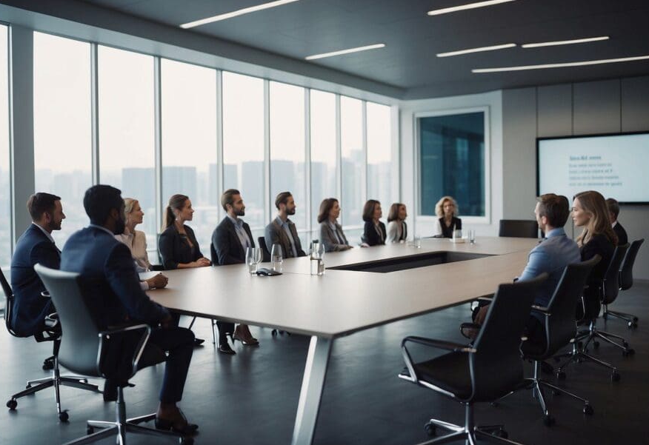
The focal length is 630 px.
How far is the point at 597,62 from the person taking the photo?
28.4 ft

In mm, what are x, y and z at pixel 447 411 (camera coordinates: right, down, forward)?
(726, 1112, 3692)

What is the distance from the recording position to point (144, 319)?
2.90 metres

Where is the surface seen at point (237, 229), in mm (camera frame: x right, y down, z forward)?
(-804, 62, 5766)

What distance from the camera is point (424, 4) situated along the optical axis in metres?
6.06

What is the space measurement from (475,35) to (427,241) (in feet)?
8.06

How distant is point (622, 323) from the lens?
6250 millimetres

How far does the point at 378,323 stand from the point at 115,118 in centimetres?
540

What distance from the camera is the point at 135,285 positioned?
9.40 feet

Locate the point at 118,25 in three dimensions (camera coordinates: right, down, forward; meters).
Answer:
(-2.12, -2.03, 6.41)

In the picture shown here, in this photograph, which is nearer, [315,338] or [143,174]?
[315,338]

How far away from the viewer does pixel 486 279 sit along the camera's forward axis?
4.17 meters

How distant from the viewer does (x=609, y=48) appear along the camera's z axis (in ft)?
25.8

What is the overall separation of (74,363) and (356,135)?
8.68 metres

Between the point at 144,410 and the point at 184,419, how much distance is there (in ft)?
1.59

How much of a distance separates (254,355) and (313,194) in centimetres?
530

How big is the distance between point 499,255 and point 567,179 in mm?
5037

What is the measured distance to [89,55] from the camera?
6.91m

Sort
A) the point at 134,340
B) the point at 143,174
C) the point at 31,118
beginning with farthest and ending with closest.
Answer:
the point at 143,174 > the point at 31,118 > the point at 134,340

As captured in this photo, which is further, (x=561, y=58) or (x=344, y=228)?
(x=344, y=228)

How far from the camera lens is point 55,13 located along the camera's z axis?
5.83 m

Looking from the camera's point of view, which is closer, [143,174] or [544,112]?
[143,174]

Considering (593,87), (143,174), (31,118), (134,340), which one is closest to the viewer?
(134,340)
